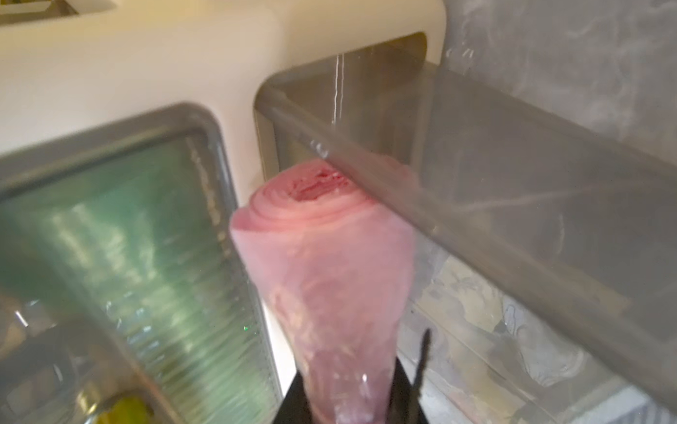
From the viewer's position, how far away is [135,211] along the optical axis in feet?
0.249

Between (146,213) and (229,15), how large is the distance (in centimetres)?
4.7

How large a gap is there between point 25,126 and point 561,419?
21.7 cm

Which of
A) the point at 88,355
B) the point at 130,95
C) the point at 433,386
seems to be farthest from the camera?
the point at 433,386

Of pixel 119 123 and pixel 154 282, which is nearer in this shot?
pixel 119 123

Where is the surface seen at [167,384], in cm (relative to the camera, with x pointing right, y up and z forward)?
(-5.5, -5.1, 11.1)

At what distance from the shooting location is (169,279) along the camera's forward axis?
0.091 meters

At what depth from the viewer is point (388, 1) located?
0.095 metres

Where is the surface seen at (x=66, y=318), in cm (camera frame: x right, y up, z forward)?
(-6.3, -2.3, 7.9)

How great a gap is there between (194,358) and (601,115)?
144 millimetres

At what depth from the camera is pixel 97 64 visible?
0.059 m

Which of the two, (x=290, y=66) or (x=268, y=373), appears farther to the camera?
(x=268, y=373)

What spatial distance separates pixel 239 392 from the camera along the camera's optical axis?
13.9cm

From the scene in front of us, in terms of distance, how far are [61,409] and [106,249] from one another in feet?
0.149

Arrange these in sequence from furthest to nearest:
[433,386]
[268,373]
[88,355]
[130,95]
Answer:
[433,386] → [268,373] → [88,355] → [130,95]

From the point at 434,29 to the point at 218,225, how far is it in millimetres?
92

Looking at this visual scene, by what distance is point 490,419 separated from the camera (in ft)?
0.671

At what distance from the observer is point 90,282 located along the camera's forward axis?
78 millimetres

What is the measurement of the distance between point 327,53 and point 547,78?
69 mm

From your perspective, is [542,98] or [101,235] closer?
[101,235]

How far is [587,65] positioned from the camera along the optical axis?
90mm

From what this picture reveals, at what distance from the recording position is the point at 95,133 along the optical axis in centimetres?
6.3

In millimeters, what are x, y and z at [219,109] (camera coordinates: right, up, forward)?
(-27, 22, 75)
